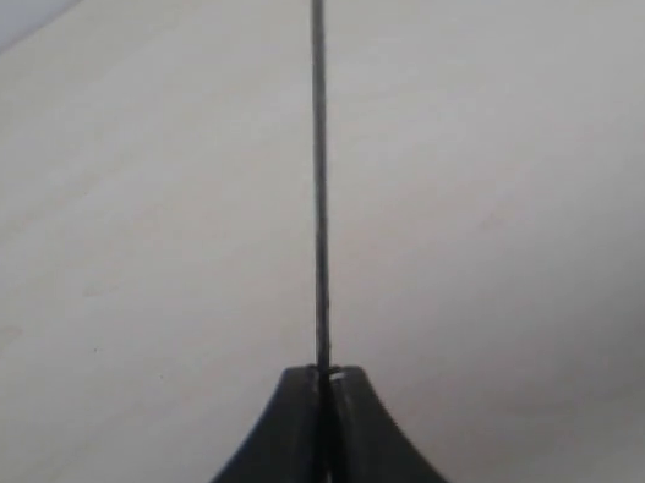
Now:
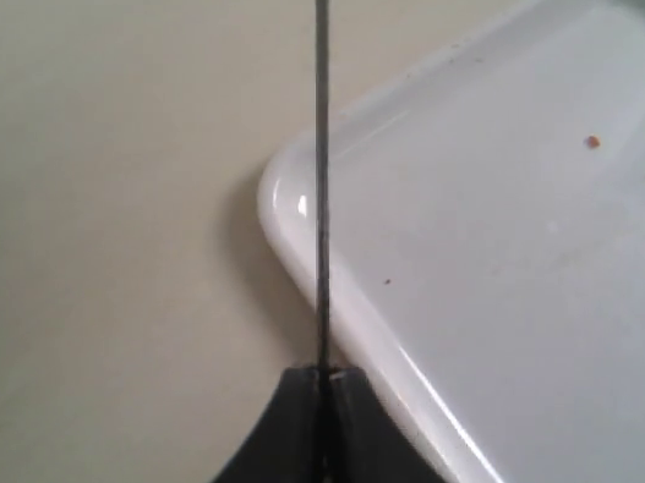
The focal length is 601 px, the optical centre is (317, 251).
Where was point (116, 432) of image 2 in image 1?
[617, 235]
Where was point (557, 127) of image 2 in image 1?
out of view
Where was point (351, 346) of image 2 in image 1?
out of view
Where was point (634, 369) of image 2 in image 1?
out of view
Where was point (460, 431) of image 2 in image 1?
out of view
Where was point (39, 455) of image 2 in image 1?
[546, 250]
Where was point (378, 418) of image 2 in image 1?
on the gripper
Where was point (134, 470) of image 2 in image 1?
[639, 267]
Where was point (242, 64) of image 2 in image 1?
out of view
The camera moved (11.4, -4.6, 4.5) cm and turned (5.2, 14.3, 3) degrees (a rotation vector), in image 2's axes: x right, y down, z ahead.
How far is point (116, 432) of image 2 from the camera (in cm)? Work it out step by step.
Same point in image 1: (617, 235)
Lens distortion: small
Corrected for the turn = (617, 235) rotated by (-5.2, -14.3, -3) degrees = (448, 278)
Disparity in x = 448 − 116 = 332 px
Pixels from centre = 448 − 317 = 131 px
Depth = (focal length × move right − pixels from centre × move ahead) / disparity = (601 × 11.4 − 131 × 4.5) / 332 = (6851.4 − 589.5) / 332 = 6261.9 / 332 = 18.9 cm
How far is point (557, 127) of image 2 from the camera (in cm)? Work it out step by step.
Same point in image 1: out of view, so can't triangulate
Depth by eye ≈ 22.4 cm
